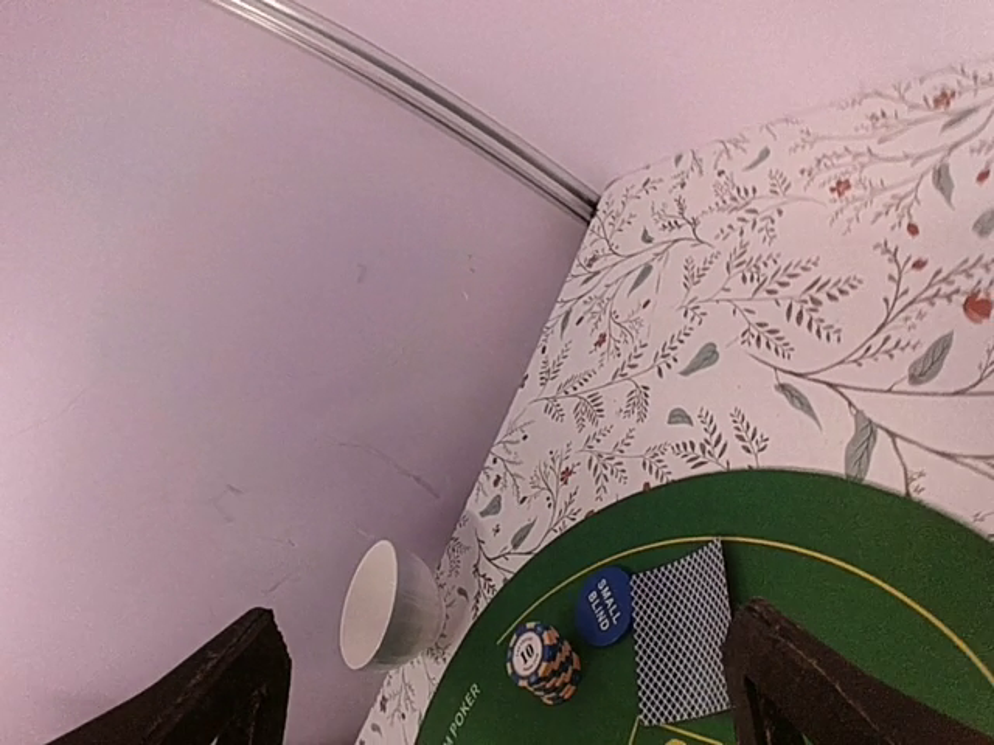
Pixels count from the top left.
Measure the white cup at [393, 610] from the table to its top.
around 0.066m

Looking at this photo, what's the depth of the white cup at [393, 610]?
around 0.372m

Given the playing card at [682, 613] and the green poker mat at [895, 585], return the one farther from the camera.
the playing card

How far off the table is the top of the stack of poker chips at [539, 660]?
around 0.030m

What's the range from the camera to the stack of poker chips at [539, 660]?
around 0.270m

